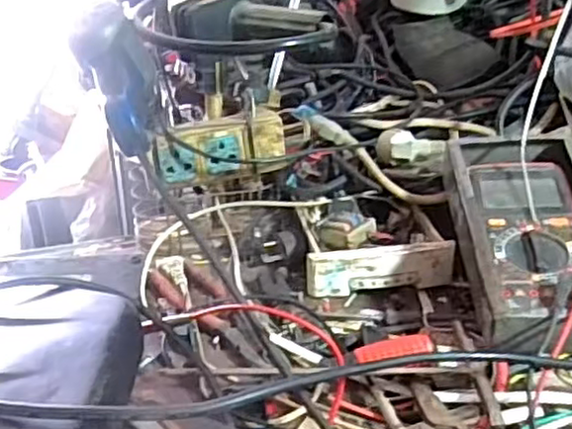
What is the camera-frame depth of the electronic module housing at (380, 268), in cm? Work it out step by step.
Edge pixels: (306, 277), (454, 261)
Physical span parallel to the image plane ≈ 13.6 cm
Span in the image = √((454 − 306)² + (277 − 261)²) = 149 px
Focal length ≈ 690 px
Distance = focal length × physical span / span in the image = 690 × 13.6 / 149 = 63.0 cm
